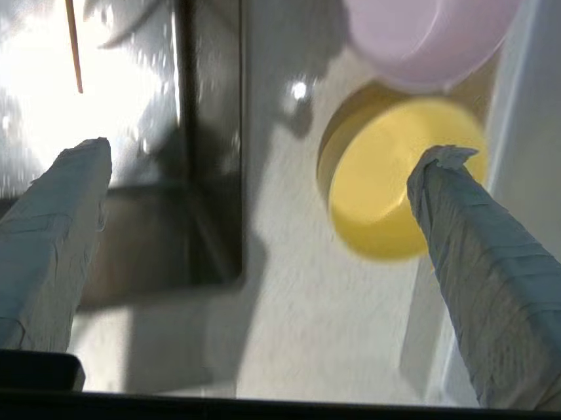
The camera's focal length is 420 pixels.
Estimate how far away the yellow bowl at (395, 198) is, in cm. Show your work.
Real span ~ 12.2 cm
Edges: (382, 262), (417, 95)
Span in pixels = sqrt((417 - 382)**2 + (262 - 95)**2) = 171 px
Distance from the camera = focal length * real span / span in pixels = 420 * 12.2 / 171 = 30.0 cm
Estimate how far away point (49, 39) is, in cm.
44.4
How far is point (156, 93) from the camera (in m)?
0.481
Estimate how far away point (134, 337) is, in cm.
34.2
